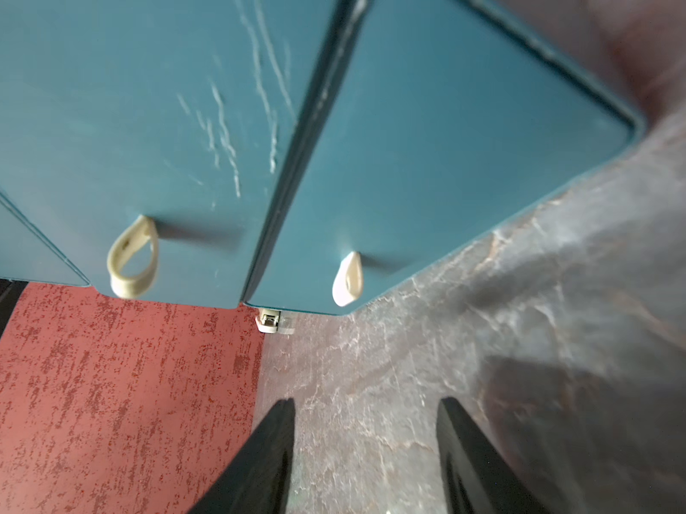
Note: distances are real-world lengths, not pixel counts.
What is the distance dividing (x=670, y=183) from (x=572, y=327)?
0.126 feet

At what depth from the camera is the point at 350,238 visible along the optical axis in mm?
108

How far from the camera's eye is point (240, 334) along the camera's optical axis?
0.668 m

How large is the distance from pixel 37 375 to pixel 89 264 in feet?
1.983

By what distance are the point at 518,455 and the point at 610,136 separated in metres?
0.085

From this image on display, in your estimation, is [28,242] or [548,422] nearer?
[548,422]

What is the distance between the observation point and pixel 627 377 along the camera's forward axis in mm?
63

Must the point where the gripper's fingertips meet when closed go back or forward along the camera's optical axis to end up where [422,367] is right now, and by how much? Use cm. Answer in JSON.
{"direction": "forward", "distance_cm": 3.5}

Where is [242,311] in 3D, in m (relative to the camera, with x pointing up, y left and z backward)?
(-0.116, 0.230, -0.685)

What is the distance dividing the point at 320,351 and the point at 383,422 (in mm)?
125

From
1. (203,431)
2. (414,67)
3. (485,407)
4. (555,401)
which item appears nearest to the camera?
(414,67)

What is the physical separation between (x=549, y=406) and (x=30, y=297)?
783mm

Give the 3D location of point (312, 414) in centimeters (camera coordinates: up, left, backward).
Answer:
(-13.0, 2.6, -26.1)

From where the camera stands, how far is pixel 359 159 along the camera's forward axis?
0.071 meters

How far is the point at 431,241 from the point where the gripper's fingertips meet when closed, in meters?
0.064

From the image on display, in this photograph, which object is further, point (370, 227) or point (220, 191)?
point (370, 227)

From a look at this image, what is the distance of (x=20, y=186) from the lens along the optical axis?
0.083 meters

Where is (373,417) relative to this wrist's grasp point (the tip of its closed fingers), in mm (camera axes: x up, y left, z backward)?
(-36, -11, -69)

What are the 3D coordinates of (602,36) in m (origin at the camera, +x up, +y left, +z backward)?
(0.060, -0.076, -0.078)

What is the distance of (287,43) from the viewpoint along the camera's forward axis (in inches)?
1.85

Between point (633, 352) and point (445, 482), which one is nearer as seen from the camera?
point (633, 352)

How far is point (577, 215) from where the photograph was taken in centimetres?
7.8

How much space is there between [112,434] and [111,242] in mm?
616

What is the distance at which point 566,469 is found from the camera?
0.235 feet

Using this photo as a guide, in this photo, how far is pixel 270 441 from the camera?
0.077 m

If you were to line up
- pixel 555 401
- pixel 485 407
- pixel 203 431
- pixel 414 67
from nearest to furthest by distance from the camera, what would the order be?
pixel 414 67 → pixel 555 401 → pixel 485 407 → pixel 203 431

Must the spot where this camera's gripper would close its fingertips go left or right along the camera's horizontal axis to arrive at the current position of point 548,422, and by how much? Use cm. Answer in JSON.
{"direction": "right", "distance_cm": 5.1}
